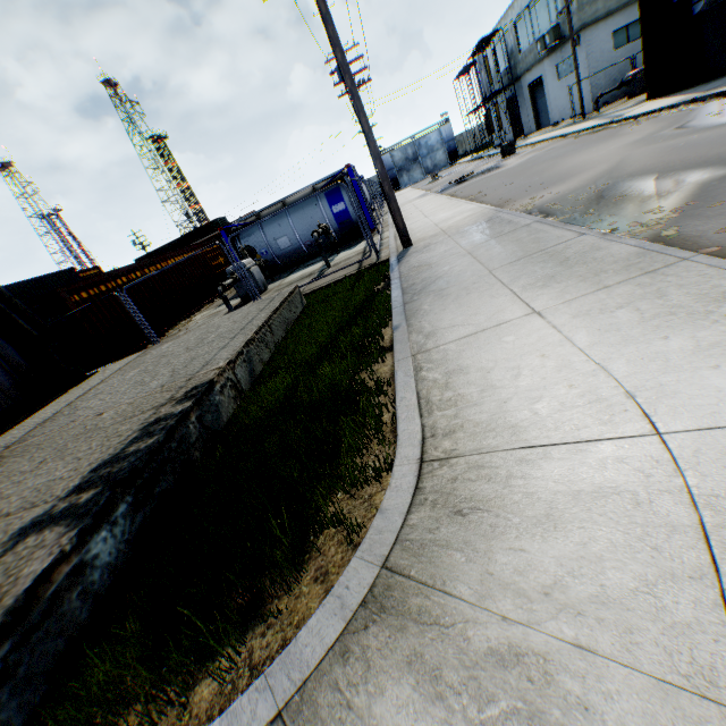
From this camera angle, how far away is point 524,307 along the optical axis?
151 inches

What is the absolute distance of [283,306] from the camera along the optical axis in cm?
745

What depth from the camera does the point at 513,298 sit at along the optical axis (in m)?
4.15

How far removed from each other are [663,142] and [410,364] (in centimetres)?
1026

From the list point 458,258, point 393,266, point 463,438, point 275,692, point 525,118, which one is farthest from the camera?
point 525,118

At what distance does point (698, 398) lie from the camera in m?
2.01

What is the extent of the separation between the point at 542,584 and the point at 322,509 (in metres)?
1.41

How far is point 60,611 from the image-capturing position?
90.7 inches

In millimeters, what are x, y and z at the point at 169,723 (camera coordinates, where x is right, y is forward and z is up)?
(-990, 1857, -1843)

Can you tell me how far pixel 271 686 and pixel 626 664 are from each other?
1433 mm

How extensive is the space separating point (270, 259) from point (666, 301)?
17.2m

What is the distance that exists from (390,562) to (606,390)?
5.66 ft

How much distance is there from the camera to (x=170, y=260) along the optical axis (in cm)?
1708

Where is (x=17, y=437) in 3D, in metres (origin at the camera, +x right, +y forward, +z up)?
(-6.16, 6.48, -1.33)

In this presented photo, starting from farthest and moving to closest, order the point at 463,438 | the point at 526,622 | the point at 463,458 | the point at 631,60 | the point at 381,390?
the point at 631,60 → the point at 381,390 → the point at 463,438 → the point at 463,458 → the point at 526,622

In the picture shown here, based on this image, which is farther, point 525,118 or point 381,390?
point 525,118

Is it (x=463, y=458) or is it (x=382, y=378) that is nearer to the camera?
(x=463, y=458)

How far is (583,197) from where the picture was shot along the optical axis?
7445 mm

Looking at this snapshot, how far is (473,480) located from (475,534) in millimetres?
362

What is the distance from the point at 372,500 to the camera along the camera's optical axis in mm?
2611

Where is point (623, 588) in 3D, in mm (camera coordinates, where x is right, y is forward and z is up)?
(1016, 1416, -878)

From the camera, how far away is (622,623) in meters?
1.33

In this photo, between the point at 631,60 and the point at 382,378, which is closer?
the point at 382,378
